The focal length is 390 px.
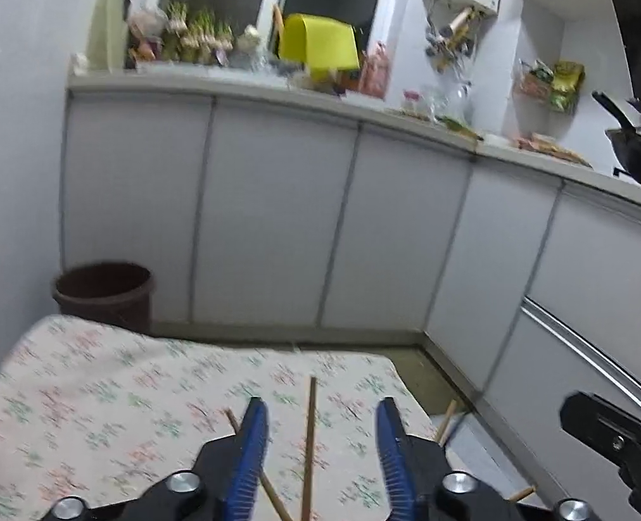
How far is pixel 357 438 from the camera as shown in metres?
0.469

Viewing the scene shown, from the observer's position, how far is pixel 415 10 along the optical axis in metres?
1.448

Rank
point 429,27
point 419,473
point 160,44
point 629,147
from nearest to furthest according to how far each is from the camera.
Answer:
point 419,473 < point 629,147 < point 160,44 < point 429,27

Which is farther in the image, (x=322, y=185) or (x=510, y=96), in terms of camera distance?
(x=510, y=96)

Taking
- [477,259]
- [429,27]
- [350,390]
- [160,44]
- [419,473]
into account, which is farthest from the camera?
[429,27]

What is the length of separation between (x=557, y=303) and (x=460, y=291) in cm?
38.9

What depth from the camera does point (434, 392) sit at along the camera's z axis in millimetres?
1142

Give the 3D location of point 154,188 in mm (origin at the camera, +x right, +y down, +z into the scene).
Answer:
(-430, -197, 948)

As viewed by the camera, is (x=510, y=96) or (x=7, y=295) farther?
(x=510, y=96)

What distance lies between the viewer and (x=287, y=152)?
1.015 metres

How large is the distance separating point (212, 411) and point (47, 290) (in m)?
0.685

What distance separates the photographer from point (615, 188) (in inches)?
25.53

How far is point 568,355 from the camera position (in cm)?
75.2

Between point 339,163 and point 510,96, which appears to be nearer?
point 339,163

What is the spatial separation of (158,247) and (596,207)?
1105 millimetres

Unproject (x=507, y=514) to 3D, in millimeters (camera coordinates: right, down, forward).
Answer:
(37, 48, 58)

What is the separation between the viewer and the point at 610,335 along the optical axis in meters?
0.649

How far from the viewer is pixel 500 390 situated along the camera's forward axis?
0.957 m

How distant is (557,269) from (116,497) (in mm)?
967

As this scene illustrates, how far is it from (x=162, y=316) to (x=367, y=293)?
64.0 cm

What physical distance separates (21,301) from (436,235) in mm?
1181

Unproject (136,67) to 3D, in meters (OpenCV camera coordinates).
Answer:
(-0.668, -0.735, 1.200)

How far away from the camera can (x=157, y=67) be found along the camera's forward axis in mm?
1250
